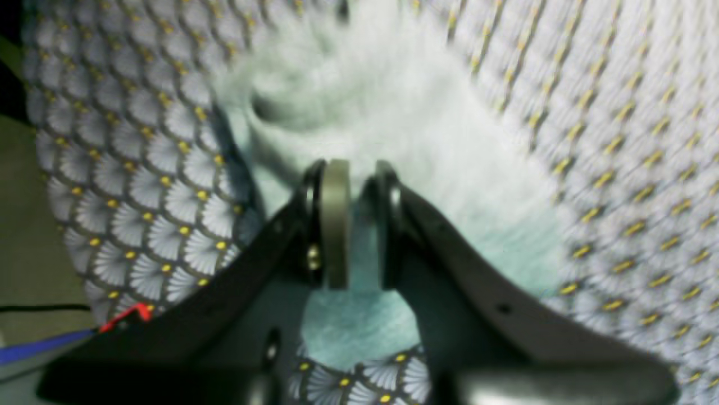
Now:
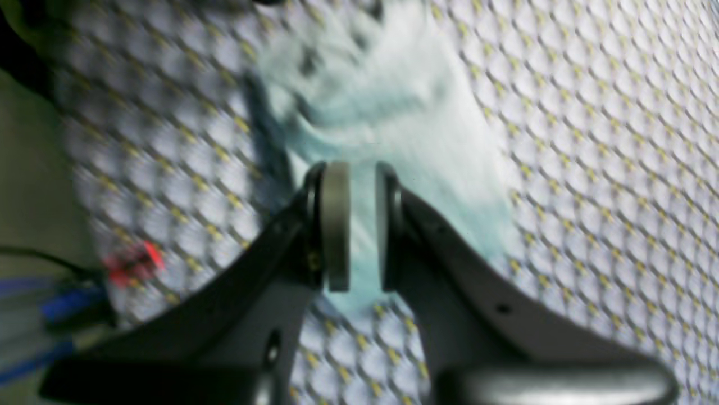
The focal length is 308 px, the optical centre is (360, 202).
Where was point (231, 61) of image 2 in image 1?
[196, 94]
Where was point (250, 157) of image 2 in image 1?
[226, 193]
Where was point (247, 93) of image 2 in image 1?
[217, 124]
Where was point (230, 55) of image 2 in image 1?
[195, 88]
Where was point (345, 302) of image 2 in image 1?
[345, 346]
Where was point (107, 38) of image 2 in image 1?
[76, 94]
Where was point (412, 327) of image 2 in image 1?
hidden
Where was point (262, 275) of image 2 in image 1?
on the gripper
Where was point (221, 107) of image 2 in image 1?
[191, 144]
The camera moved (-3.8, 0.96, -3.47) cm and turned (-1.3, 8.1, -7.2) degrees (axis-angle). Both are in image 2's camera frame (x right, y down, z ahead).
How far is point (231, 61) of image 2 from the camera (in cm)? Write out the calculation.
In image 1: (196, 94)
Lens distortion: small
With the camera's turn undone = (196, 94) rotated by (1.3, -8.1, 7.2) degrees = (151, 51)
Shift in x = 151 - 231 = -80 px
Pixels from centre = 151 - 360 = -209 px
Depth = (focal length * move right - pixels from centre * move ahead) / shift = (308 * (-3.8) - (-209) * (-3.47)) / (-80) = (-1170.4 - 725.23) / (-80) = -1895.63 / (-80) = 23.7 cm
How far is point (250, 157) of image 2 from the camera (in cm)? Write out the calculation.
In image 1: (226, 193)
Lens distortion: small
With the camera's turn undone = (226, 193) rotated by (1.3, -8.1, 7.2) degrees = (173, 164)
Shift in x = 173 - 250 = -77 px
Pixels from centre = 173 - 360 = -187 px
Depth = (focal length * move right - pixels from centre * move ahead) / shift = (308 * (-3.8) - (-187) * (-3.47)) / (-77) = (-1170.4 - 648.89) / (-77) = -1819.29 / (-77) = 23.6 cm
